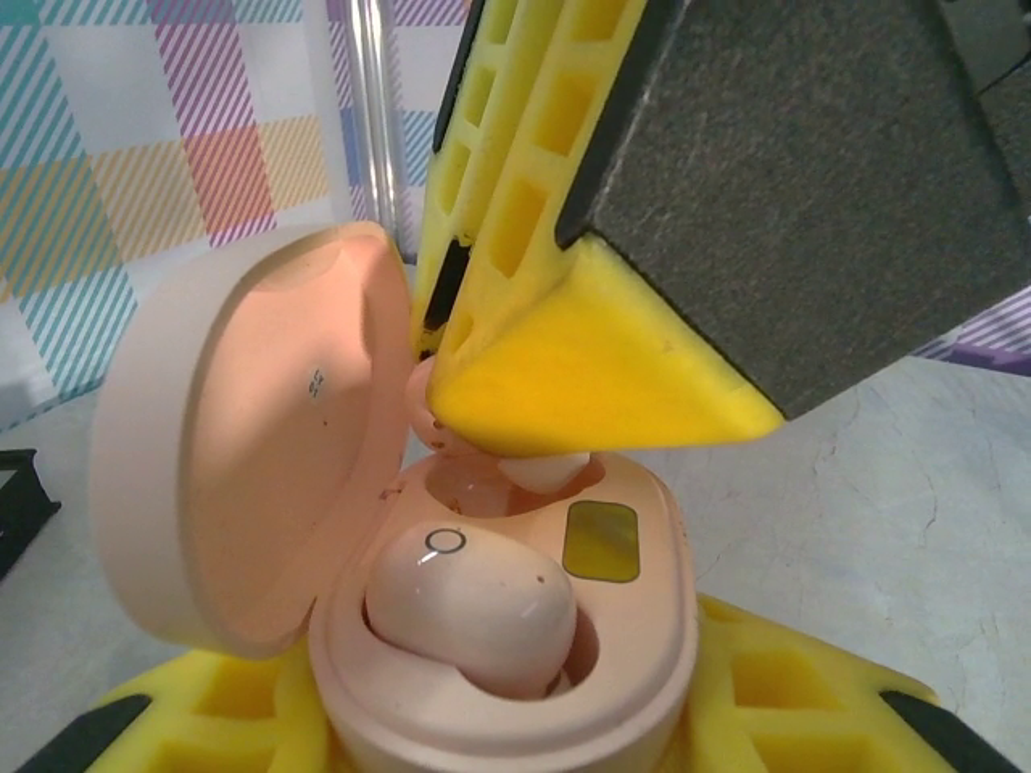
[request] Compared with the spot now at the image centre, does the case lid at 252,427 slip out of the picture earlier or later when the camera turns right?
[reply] earlier
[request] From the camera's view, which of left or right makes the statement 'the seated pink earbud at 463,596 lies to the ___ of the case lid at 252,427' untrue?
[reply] left
